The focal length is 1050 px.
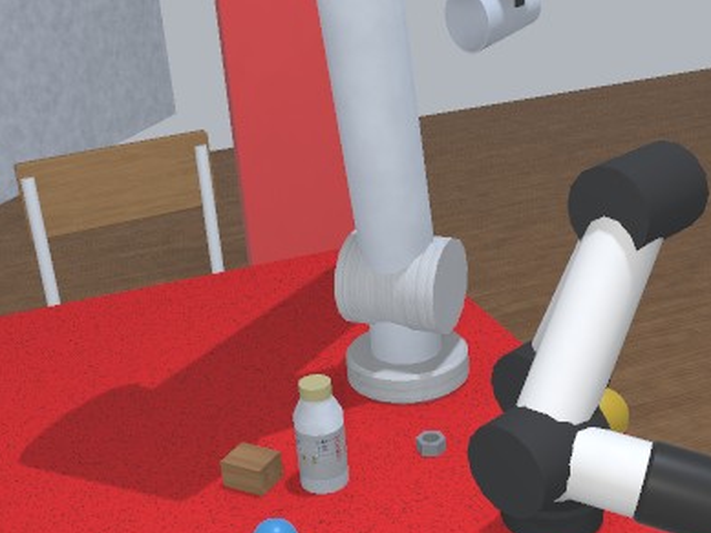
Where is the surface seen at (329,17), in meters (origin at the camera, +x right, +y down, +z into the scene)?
(-0.023, -0.227, 0.956)

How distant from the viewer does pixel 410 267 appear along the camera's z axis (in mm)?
1079

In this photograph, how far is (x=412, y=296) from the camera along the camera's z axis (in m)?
1.076

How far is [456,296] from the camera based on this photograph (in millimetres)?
1129

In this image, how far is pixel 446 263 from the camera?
1.093 metres

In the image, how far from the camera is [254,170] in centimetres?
248.0

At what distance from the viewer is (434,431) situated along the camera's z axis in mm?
1038

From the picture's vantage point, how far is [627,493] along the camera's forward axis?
2.212 feet

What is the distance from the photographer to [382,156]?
101.4cm

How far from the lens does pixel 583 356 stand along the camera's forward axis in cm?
69.9
